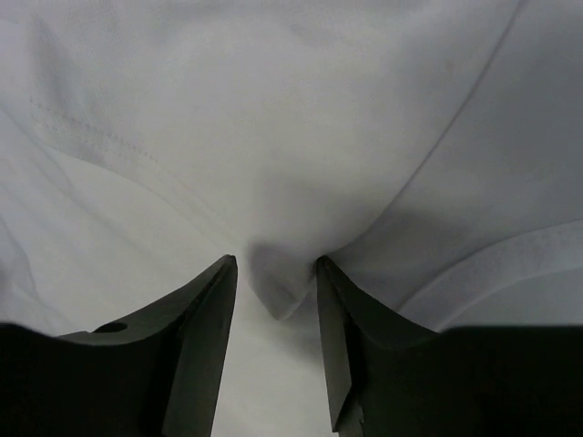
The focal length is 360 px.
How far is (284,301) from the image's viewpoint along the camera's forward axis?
6.60 inches

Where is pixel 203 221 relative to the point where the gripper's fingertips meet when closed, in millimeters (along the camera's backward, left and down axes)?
(-23, 36, -18)

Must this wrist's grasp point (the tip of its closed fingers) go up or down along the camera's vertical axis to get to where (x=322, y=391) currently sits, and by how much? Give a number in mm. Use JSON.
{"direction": "down", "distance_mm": 68}

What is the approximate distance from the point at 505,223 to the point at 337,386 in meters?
0.073

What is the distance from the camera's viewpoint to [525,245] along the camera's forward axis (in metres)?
0.111

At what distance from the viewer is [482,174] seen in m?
0.108

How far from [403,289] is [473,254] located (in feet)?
0.096

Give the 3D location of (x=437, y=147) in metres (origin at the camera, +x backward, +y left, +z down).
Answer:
(-0.111, -0.046, -0.024)

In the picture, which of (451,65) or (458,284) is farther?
(458,284)

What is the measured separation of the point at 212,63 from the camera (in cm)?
13.7

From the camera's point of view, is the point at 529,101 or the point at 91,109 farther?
the point at 91,109

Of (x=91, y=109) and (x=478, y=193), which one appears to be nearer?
(x=478, y=193)

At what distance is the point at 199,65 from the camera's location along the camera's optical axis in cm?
14.0

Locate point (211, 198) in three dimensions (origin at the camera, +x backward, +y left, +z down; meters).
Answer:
(-0.164, 0.037, -0.012)

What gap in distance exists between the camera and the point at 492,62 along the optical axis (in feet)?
0.316

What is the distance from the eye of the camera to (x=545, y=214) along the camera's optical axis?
10.4 cm

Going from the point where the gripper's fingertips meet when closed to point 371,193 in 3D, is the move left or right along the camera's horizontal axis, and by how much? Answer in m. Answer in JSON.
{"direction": "right", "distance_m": 0.035}

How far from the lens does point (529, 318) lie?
0.394 feet

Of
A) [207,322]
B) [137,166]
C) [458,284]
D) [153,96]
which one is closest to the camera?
[207,322]

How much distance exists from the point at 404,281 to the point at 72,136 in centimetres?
18.7

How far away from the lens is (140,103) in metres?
0.162

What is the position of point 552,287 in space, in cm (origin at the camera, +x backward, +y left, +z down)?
(-11.2, -8.3, 2.0)

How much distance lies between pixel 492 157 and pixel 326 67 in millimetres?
59

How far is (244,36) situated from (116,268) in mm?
168

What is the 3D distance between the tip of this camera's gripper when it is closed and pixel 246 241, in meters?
0.023

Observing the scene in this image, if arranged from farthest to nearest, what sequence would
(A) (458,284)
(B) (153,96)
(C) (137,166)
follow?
1. (C) (137,166)
2. (B) (153,96)
3. (A) (458,284)

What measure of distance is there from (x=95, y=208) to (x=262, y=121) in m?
0.134
